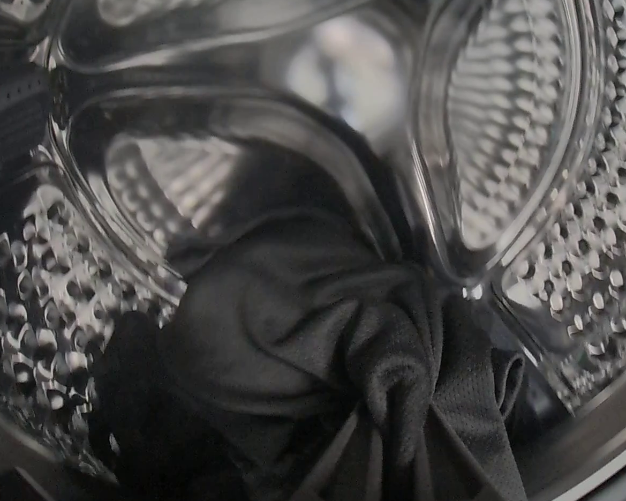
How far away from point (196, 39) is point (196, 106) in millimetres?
49

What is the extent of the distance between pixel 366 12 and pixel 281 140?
0.108 meters

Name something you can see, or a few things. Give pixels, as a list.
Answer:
- steel drum (625,118)
- bunched black garment (306,320)

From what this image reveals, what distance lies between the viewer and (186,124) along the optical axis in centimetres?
20.7

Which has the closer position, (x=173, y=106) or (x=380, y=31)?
(x=380, y=31)

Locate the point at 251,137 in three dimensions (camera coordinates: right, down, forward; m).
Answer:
(-0.048, -0.084, 0.206)

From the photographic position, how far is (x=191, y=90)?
19.0 cm

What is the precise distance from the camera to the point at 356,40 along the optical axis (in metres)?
0.160

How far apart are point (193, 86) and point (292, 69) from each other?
0.076 metres

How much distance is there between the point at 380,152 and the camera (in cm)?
19.8

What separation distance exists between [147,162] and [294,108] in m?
0.135

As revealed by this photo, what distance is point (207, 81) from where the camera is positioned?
185 mm

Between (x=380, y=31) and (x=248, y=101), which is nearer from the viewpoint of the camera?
(x=380, y=31)

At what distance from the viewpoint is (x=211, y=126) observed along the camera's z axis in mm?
206

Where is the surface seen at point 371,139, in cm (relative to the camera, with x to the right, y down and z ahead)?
(4.0, -8.2, 19.3)

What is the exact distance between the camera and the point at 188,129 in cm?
20.9

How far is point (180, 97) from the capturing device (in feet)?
0.638
